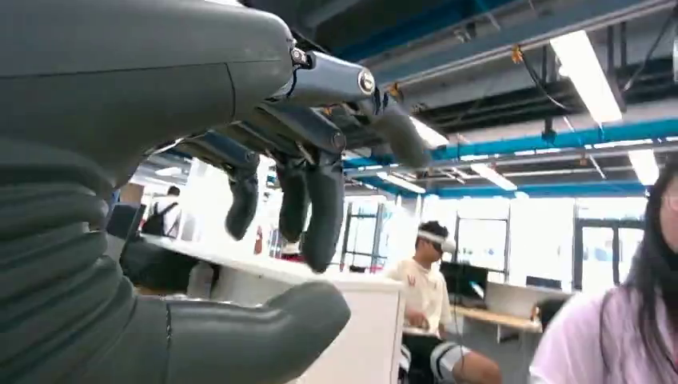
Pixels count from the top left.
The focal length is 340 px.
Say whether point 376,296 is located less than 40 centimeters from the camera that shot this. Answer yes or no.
No
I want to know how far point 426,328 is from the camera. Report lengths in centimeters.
~209.2 centimeters
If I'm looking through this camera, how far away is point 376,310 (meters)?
~0.522 meters
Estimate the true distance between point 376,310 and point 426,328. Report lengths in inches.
~69.2 inches
